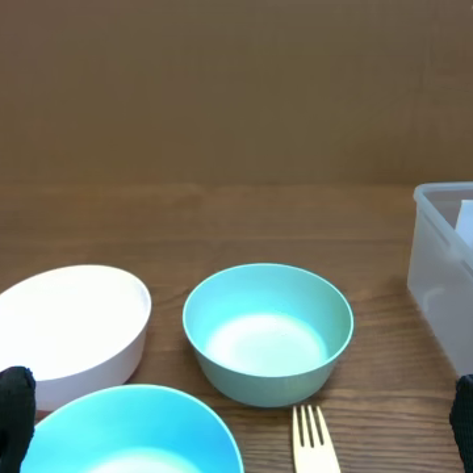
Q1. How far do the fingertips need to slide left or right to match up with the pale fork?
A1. Right 4.4 centimetres.

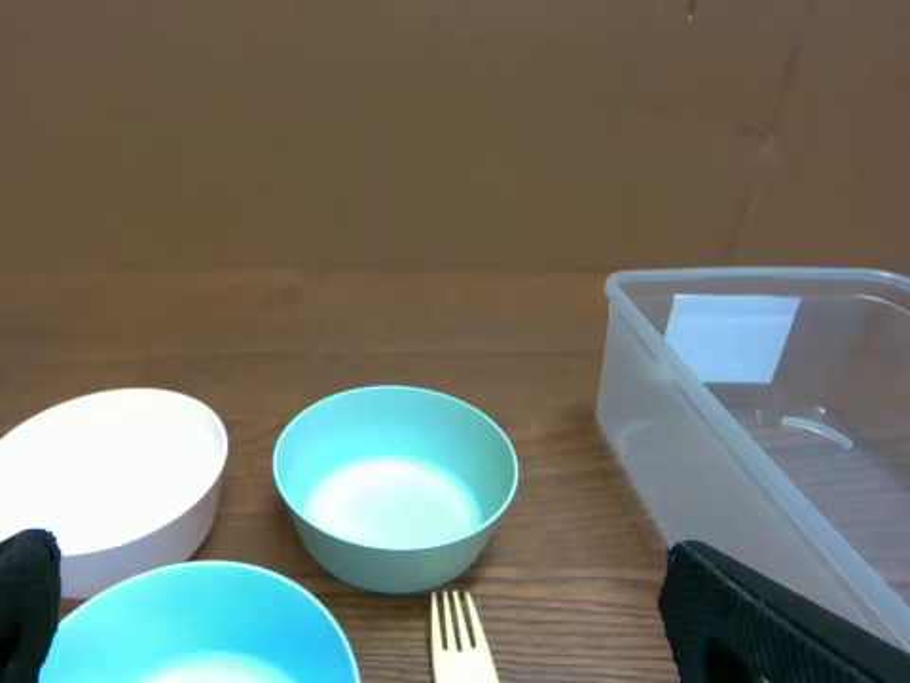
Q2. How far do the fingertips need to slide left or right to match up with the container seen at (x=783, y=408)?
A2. Right 28.0 centimetres.

